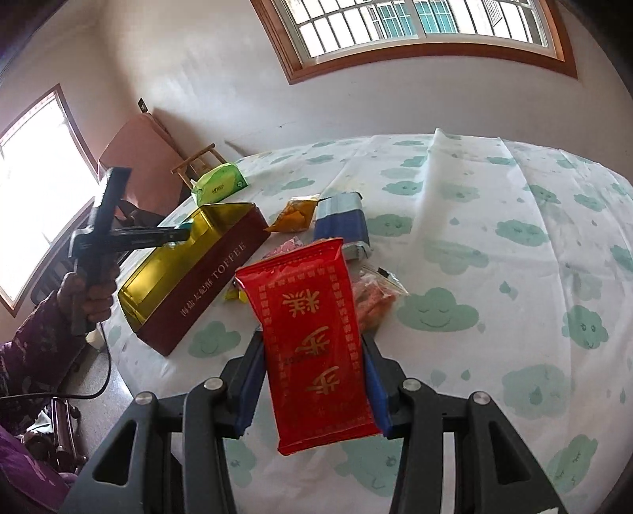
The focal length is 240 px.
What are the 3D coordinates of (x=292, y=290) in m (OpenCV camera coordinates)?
(-0.009, 0.008, 0.117)

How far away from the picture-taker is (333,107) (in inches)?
43.00

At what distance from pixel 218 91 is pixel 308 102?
74.8cm

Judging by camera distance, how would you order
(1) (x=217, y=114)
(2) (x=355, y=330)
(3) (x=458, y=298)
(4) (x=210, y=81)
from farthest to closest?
(1) (x=217, y=114) > (4) (x=210, y=81) > (3) (x=458, y=298) > (2) (x=355, y=330)

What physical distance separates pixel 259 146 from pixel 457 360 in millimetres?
1772

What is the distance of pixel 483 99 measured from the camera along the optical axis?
652 mm

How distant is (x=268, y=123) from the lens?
4.466 feet

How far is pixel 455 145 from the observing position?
36.3 centimetres

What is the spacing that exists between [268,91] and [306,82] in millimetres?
286

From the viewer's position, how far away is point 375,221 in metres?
0.288

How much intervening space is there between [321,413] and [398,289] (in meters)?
0.118

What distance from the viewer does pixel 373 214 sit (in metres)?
0.301

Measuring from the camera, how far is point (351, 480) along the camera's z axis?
0.113 meters

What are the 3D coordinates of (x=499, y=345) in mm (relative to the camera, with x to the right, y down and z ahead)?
(143, 55, 138)

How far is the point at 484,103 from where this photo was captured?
669 mm

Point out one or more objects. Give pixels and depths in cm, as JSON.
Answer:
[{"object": "red snack packet", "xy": [316, 336], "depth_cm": 11.0}, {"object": "desk", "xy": [514, 205], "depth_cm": 22.1}]

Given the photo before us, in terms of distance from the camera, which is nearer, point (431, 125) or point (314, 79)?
point (431, 125)

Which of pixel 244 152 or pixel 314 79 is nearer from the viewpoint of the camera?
pixel 314 79
